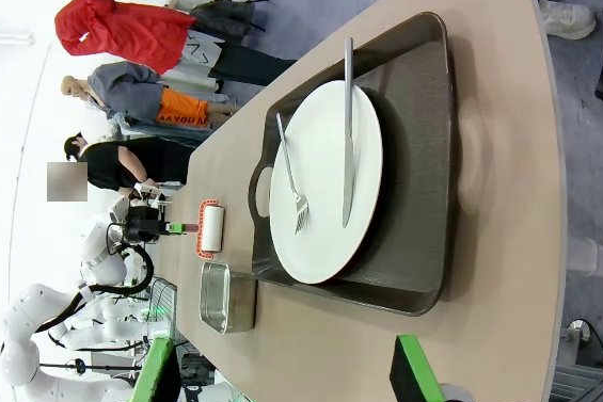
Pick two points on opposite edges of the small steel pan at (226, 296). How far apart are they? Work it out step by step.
Real size ≈ 11.4 cm
Opposite edges: (225, 333), (229, 266)
Size in the image = sqrt((229 - 225)^2 + (333 - 266)^2) = 67 px
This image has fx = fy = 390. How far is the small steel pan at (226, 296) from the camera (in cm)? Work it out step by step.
Distance from the camera = focal length * real size / size in the image = 390 * 11.4 / 67 = 66.4 cm
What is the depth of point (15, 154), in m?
3.841
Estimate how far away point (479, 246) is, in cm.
29.2
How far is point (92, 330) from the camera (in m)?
1.905
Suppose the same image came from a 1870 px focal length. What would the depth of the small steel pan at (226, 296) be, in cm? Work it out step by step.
Distance from the camera = focal length * real size / size in the image = 1870 * 11.4 / 67 = 318.2 cm
